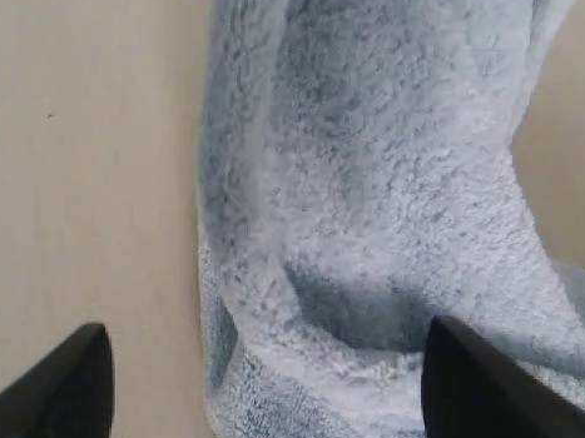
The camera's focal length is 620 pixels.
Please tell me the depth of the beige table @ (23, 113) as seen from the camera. Approx. 29.5 centimeters.
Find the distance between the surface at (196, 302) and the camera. Approx. 27.1 centimeters.
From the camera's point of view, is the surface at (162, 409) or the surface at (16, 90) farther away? The surface at (16, 90).
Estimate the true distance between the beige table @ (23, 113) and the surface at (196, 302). Approx. 12.7 centimeters.
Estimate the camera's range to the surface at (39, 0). Approx. 32.3 centimeters.
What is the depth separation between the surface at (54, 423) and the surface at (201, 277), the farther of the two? Approx. 18.2 centimeters.
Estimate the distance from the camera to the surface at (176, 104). Approx. 31.1 centimeters.
